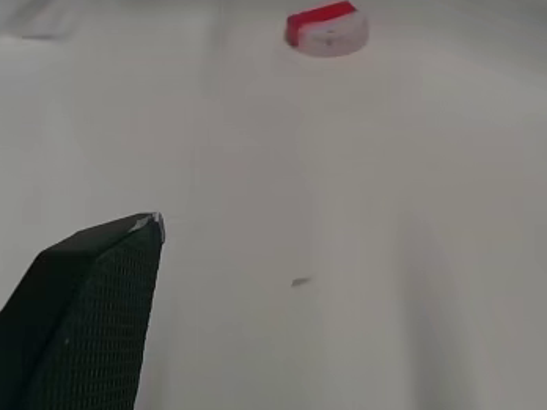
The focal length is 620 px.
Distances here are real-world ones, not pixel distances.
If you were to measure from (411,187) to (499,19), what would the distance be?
0.135 m

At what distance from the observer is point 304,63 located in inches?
11.39

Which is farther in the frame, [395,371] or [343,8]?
[343,8]

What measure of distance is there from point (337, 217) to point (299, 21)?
0.117m

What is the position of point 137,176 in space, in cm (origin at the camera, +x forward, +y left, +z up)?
(24.4, 5.2, 1.1)

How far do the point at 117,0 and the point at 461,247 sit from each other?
0.228 metres

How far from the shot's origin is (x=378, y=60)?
0.948 ft

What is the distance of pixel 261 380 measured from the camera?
183 mm

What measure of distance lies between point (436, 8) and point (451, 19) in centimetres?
1.2

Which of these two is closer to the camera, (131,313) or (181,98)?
(131,313)

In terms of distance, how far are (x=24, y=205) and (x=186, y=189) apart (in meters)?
0.060

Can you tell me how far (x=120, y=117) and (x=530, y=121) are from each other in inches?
6.89

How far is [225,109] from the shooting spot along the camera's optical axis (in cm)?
27.1

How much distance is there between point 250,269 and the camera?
0.211 meters

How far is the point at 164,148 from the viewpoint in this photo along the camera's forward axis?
25.6 cm

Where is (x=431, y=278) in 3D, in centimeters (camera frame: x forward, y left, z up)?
(20.3, -5.2, -2.4)

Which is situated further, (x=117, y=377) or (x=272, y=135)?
(x=272, y=135)

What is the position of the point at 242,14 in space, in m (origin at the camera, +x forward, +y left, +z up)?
(0.319, 0.016, 0.098)

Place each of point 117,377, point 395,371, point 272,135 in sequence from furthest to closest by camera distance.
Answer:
point 272,135
point 395,371
point 117,377

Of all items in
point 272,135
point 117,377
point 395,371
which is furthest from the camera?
point 272,135

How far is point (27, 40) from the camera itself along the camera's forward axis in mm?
314

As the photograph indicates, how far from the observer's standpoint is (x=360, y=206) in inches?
8.94

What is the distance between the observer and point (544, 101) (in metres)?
0.265
